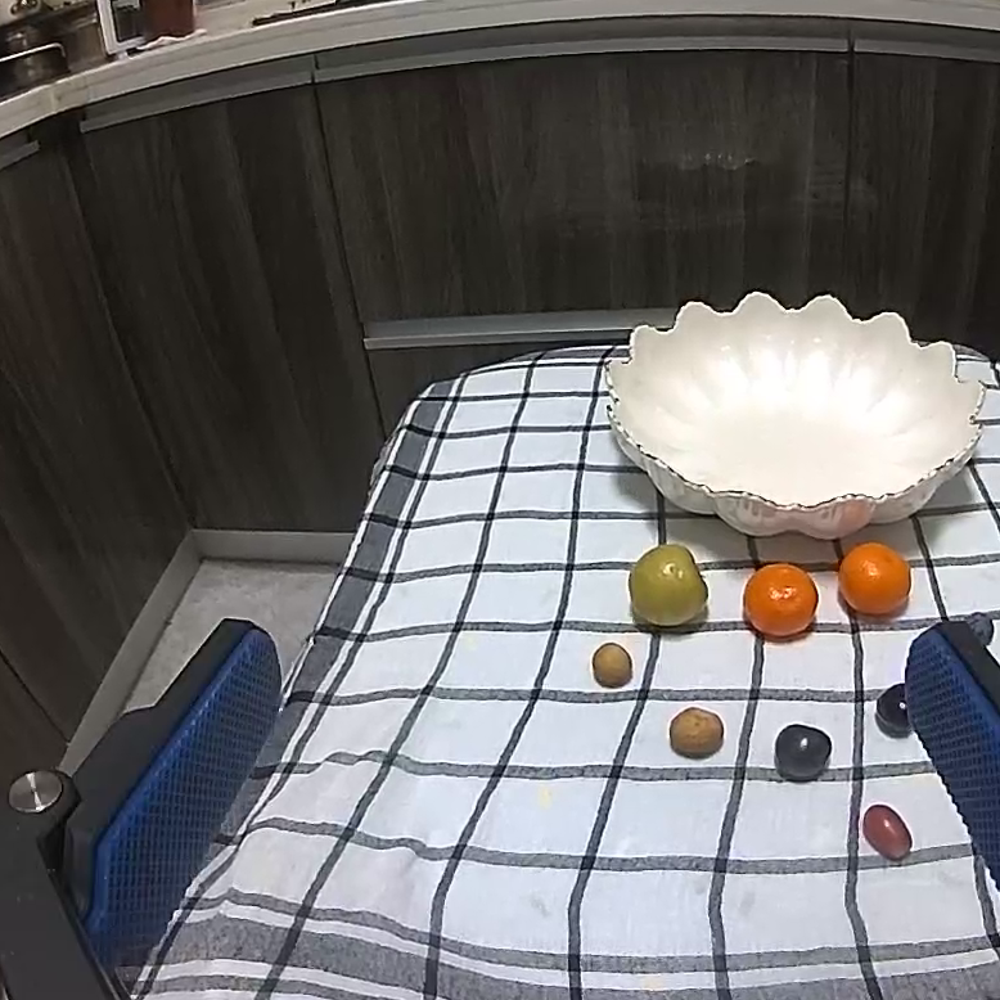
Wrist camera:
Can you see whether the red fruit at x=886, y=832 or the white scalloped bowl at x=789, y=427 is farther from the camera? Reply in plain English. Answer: From the camera's viewpoint, the farther of the red fruit at x=886, y=832 and the white scalloped bowl at x=789, y=427 is the white scalloped bowl.
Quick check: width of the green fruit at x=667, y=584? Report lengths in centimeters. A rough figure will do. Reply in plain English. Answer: The physical width of the green fruit at x=667, y=584 comes out to 5 centimeters.
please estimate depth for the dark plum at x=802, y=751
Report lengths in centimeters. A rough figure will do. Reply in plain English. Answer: Looking through the camera, the dark plum at x=802, y=751 is about 36 centimeters away.
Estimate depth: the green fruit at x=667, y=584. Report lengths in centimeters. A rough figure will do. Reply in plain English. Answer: The green fruit at x=667, y=584 appears at a camera distance of 45 centimeters.
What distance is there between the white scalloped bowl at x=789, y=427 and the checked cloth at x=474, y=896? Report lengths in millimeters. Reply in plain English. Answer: Between the white scalloped bowl at x=789, y=427 and the checked cloth at x=474, y=896, the distance is 435 millimeters.
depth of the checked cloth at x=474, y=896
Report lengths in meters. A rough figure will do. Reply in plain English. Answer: The depth of the checked cloth at x=474, y=896 is 0.32 meters.
